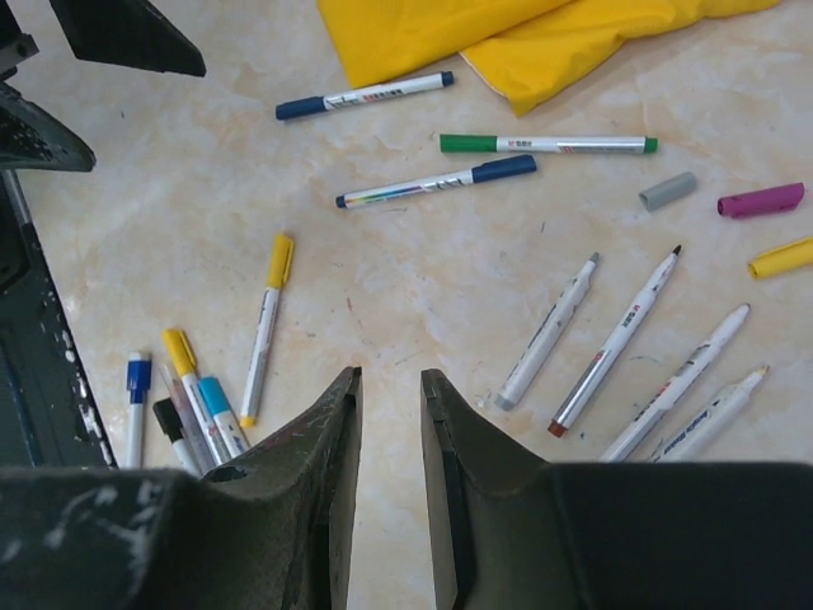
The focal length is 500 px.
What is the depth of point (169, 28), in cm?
24.9
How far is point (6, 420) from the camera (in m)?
0.41
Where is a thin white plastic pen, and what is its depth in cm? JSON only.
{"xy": [706, 352], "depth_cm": 27.6}
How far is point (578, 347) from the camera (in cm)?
30.4
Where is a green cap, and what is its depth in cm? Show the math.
Pixel: (450, 142)
Opposite edges: (440, 143), (496, 143)
Span in pixels = 496 - 440 = 56 px
True span ≈ 3.8 cm
Distance = focal length · true span / span in pixels = 500 · 3.8 / 56 = 33.9 cm
